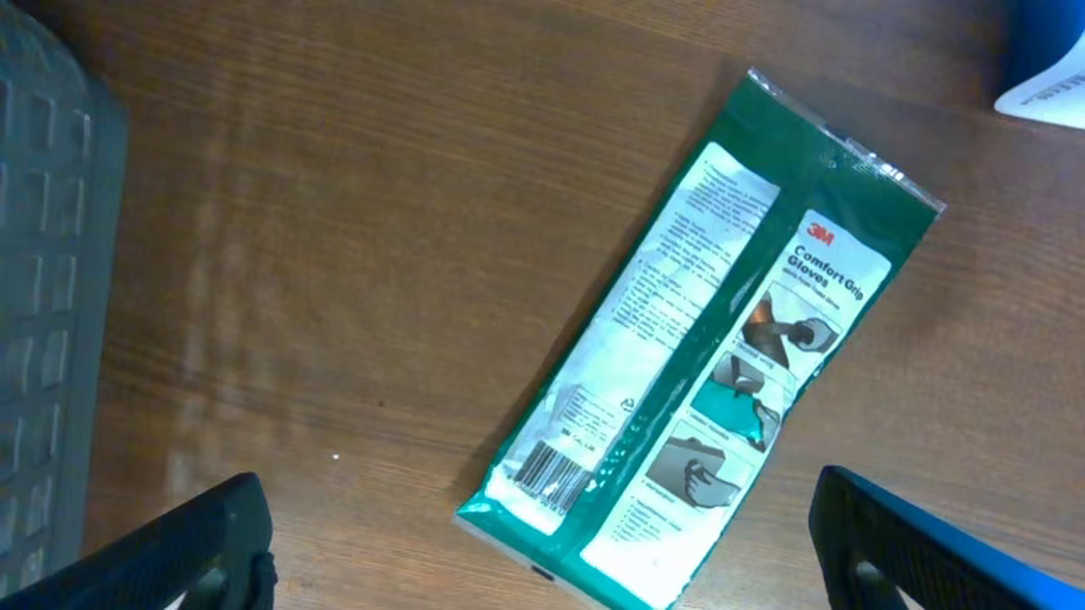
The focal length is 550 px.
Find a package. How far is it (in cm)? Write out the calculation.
Location: (782, 236)
Opposite edges: (550, 576), (845, 139)
Apparent span = √((845 - 550)² + (576 - 139)²) = 527 px
Real span ≈ 31.1 cm
Depth = focal length × real span / apparent span = 550 × 31.1 / 527 = 32.5 cm
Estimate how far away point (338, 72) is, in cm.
31.6
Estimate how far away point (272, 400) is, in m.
0.323
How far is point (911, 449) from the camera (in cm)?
34.2
